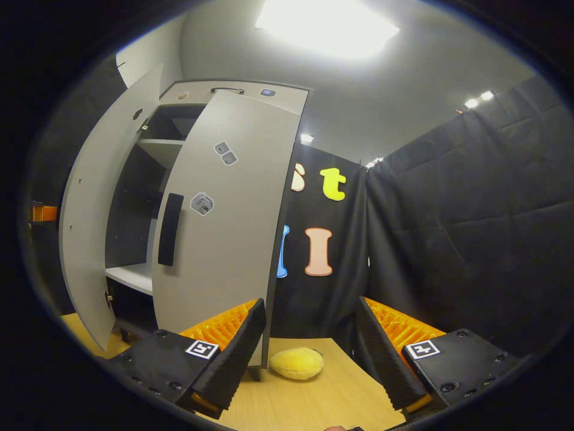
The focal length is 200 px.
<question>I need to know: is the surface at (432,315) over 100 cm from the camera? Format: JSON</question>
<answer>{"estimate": false}</answer>
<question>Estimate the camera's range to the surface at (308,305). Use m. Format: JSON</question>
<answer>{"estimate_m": 0.967}</answer>
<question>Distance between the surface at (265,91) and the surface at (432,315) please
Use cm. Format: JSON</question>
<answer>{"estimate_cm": 117.4}</answer>
